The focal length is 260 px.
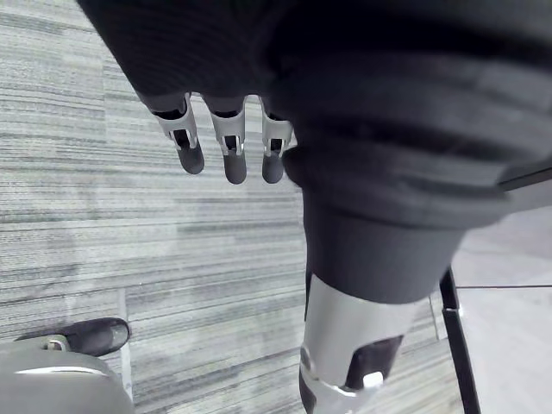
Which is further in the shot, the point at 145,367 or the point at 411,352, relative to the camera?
the point at 411,352

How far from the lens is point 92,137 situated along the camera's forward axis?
55.9 centimetres

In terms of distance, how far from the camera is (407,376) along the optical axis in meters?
0.86

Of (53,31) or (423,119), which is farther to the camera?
(53,31)

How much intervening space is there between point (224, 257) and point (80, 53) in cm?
56.0

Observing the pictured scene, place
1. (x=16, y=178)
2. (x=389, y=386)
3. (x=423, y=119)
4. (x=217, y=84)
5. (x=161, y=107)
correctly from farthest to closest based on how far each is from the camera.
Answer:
(x=389, y=386) → (x=16, y=178) → (x=161, y=107) → (x=217, y=84) → (x=423, y=119)

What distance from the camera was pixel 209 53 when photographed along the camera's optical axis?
0.07 m

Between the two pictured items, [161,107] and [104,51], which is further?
[104,51]

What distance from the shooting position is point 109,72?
594 millimetres

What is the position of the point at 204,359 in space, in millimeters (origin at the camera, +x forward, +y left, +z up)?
(581, 176, -320)

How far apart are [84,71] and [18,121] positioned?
0.17m

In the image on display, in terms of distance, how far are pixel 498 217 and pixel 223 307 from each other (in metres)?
0.62

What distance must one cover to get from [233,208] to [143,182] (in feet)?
0.69

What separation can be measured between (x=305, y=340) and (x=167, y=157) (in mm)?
636

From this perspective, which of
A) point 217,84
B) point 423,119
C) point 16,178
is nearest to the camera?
point 423,119

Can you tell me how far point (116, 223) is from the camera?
54.8 cm

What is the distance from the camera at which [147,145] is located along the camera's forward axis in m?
0.60

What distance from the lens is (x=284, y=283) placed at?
69.8cm

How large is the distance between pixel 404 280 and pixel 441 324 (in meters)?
1.18

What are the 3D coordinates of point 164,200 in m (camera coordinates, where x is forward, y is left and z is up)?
(0.596, 0.273, 0.034)

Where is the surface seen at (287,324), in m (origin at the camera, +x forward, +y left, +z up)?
(0.682, -0.010, -0.286)

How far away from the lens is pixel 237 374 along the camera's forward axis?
0.61 m

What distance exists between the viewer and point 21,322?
45.9 centimetres
